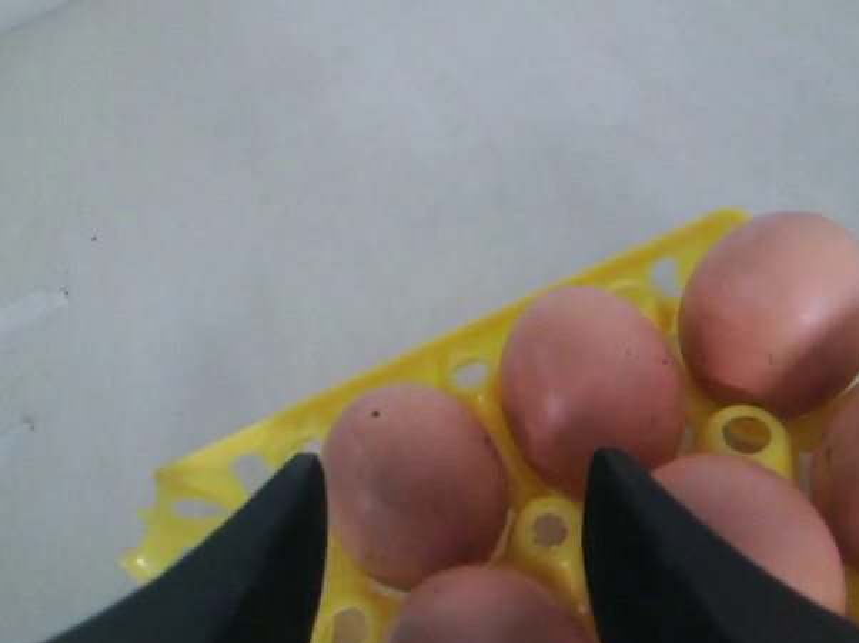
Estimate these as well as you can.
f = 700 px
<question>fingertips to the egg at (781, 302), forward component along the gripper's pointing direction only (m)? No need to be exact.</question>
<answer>About 0.04 meters.</answer>
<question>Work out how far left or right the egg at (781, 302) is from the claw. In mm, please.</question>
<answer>71 millimeters to the right.</answer>
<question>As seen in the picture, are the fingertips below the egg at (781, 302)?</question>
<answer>Yes.</answer>
